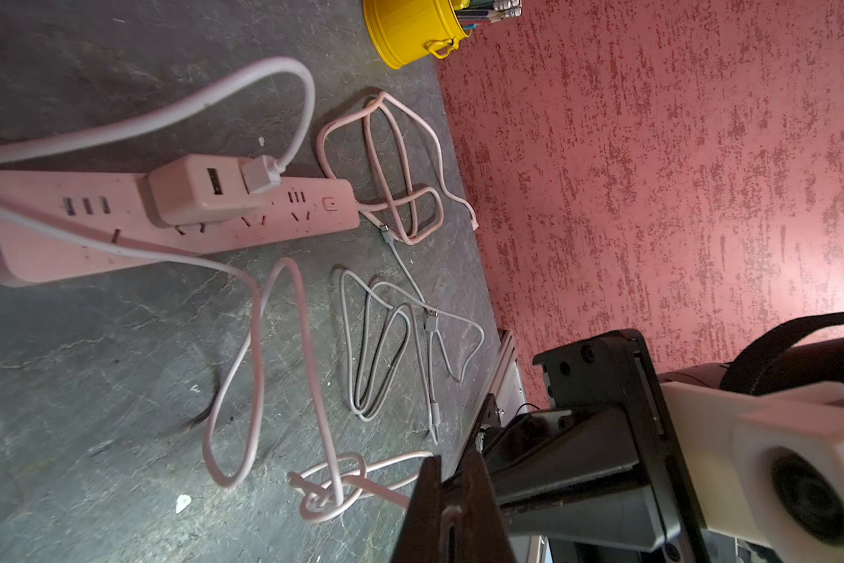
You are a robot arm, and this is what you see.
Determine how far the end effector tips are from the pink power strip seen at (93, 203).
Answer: About 20.0 centimetres.
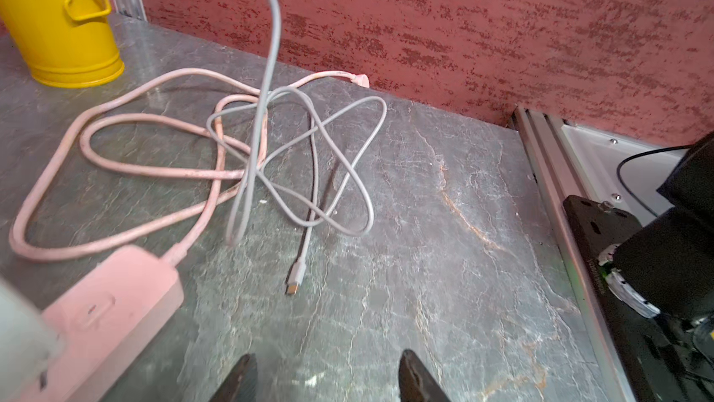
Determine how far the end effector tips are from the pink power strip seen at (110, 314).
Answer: About 12.8 centimetres.
